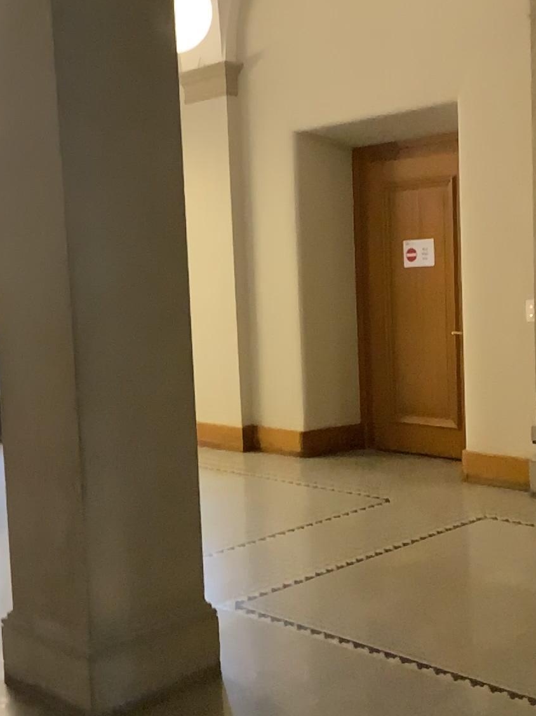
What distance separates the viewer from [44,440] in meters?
3.66

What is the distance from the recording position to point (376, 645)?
4.25 m

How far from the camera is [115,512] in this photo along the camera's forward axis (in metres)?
3.65

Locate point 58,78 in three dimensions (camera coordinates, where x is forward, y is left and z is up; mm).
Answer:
(3419, 708, 942)

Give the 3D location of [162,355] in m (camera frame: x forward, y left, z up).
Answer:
(3.74, 0.39, 0.01)

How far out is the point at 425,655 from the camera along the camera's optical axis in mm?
4120

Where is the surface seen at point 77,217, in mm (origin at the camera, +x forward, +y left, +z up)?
(3529, 663, 490)

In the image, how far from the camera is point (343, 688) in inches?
151

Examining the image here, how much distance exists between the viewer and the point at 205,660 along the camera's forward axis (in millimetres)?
3920

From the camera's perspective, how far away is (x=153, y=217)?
12.1ft

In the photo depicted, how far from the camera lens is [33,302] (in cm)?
357

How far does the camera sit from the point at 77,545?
3.62m

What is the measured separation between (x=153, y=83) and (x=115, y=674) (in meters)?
2.12
